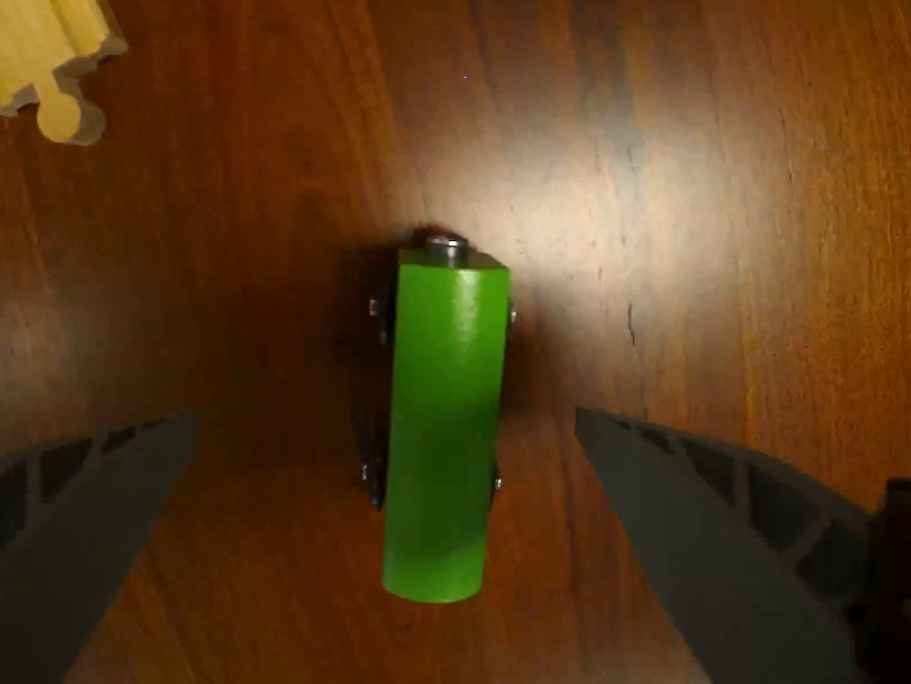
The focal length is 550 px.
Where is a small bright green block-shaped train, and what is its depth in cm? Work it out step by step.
Location: (444, 420)
Edges: (417, 601), (447, 231)
Apparent span = sqrt((447 - 417)**2 + (601 - 231)**2) = 371 px
Real span ~ 7.8 cm
Depth = focal length * real span / apparent span = 550 * 7.8 / 371 = 11.6 cm
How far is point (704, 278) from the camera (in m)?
0.137
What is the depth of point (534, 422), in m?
0.144
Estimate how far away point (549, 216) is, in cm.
13.6
